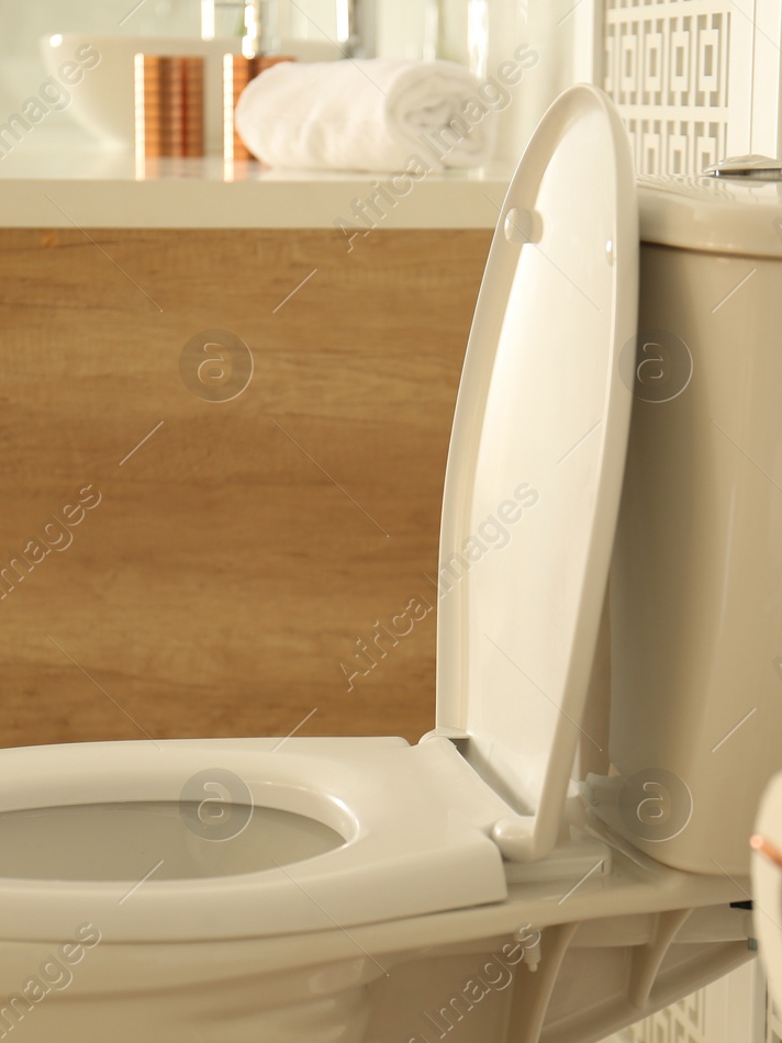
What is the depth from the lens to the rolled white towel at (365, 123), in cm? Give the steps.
Opposite edges: (235, 115), (495, 115)
Actual size across the line of sight ≈ 25.2 cm
Size in pixels = 495 − 235 = 260 px
Focal length ≈ 1740 px
Depth = focal length × actual size ÷ size in pixels = 1740 × 25.2 ÷ 260 = 168.6 cm
